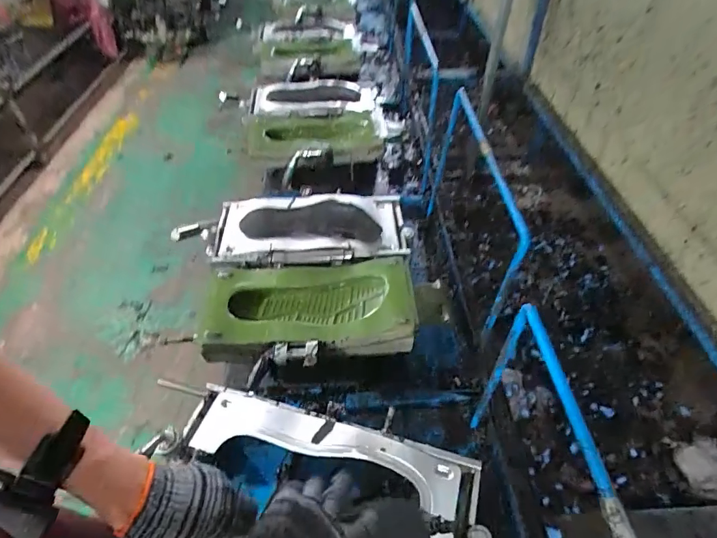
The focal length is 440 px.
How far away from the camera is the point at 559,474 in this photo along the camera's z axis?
139.2 cm

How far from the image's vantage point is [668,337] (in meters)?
1.733

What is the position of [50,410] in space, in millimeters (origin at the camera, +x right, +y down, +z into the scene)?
(-272, 125, 395)

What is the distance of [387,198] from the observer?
102.9 cm

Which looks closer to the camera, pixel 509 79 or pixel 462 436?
pixel 462 436

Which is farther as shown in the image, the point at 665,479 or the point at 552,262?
the point at 552,262

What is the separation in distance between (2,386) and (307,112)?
44.57 inches

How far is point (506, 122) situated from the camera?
2.665 meters

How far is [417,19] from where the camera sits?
1290 millimetres

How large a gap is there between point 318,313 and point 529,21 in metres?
2.345

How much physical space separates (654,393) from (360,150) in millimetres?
1456

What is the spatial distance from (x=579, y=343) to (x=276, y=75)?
1674 millimetres

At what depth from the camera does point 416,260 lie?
1.126 metres

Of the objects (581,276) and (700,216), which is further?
(581,276)

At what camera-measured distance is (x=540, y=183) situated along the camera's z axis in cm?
253.5

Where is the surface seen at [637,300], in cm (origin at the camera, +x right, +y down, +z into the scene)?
(120.5, 13.6, 186.5)

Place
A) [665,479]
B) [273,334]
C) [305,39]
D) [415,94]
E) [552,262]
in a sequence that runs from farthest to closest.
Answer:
[552,262] → [415,94] → [305,39] → [665,479] → [273,334]

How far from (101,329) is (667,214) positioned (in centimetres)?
215.7

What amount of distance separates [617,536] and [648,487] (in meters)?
1.397

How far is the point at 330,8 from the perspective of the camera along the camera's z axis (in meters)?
1.902

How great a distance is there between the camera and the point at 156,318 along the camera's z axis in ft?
6.564

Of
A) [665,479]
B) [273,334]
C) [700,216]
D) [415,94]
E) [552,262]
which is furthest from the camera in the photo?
[552,262]

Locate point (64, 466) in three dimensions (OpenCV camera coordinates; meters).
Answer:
(-0.272, 0.183, 0.413)
